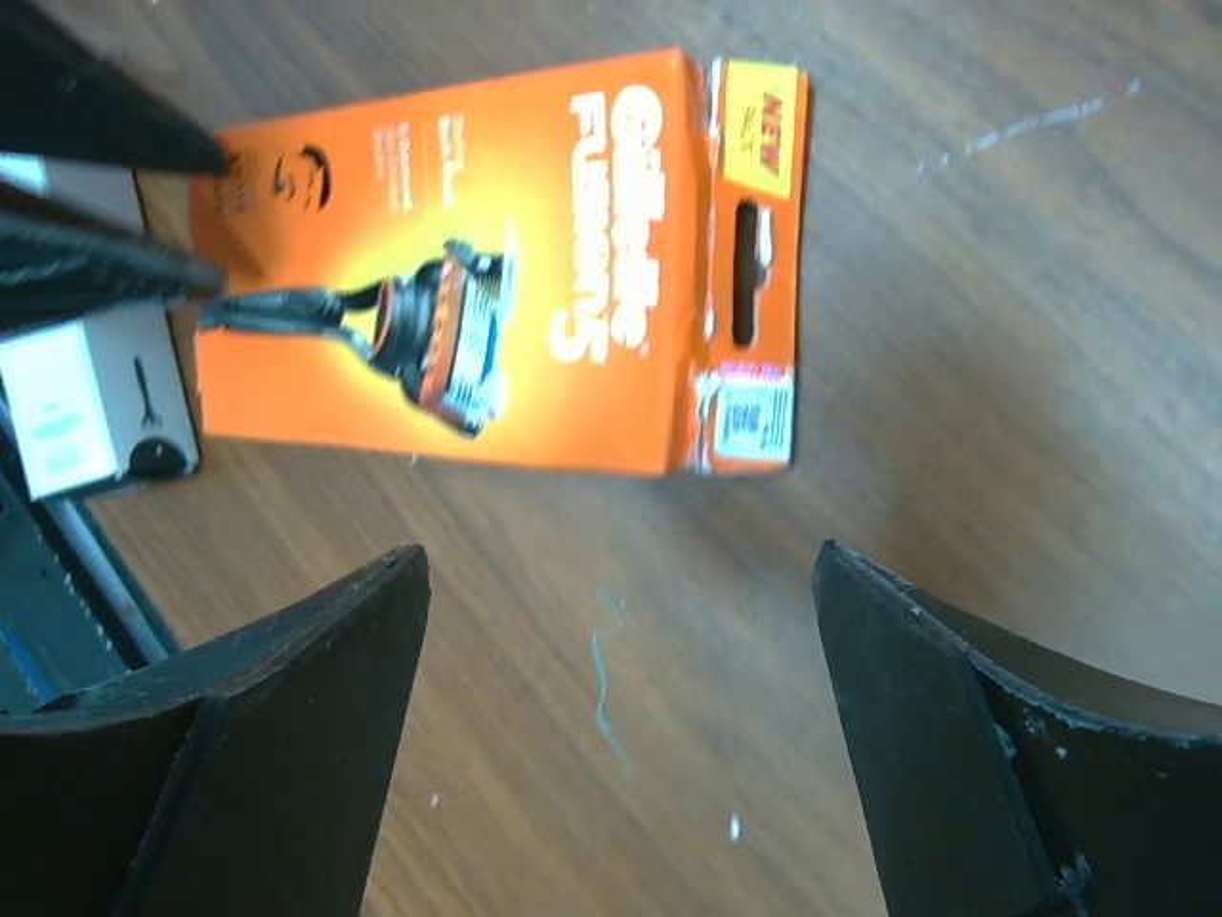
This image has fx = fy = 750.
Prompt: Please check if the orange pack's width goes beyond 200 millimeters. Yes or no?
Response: No.

